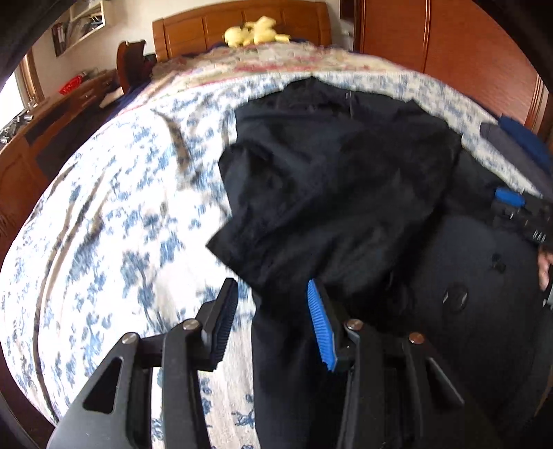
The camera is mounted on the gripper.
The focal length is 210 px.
Camera-wise, the surface at (241, 193) or the surface at (243, 48), which is closer?
Answer: surface at (241, 193)
What's the distance between the surface at (241, 193) and the surface at (244, 303) in cm? Roughly is fine.
Answer: 10
If I'm looking through this camera, how far away is the surface at (287, 337) in cm? Roughly is fine.
Answer: 11
